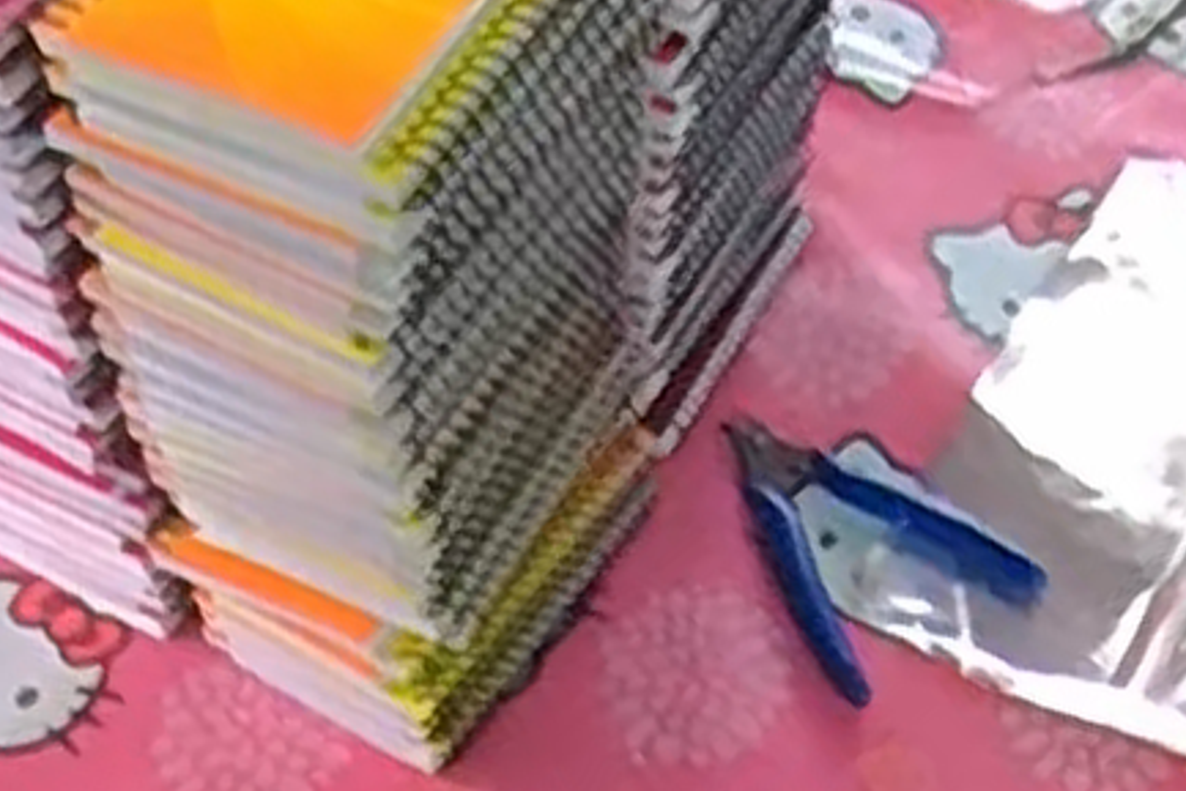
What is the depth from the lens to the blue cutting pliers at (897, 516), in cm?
65.9
